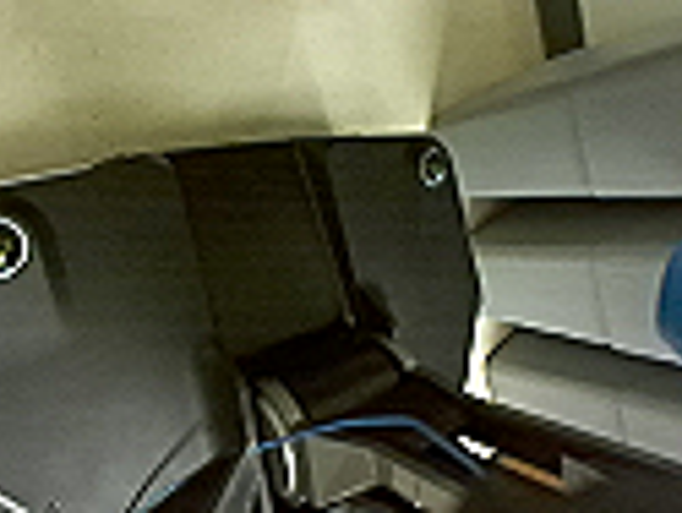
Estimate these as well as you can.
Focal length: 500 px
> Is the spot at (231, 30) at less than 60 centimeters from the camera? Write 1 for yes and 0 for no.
0
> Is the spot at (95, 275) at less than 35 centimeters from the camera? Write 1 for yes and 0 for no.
0
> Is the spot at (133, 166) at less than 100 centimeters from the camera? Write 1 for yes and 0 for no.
1
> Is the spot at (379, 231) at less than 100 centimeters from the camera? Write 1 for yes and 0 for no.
1
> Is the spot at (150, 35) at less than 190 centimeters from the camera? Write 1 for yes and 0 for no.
1
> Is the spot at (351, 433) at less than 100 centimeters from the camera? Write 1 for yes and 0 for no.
1
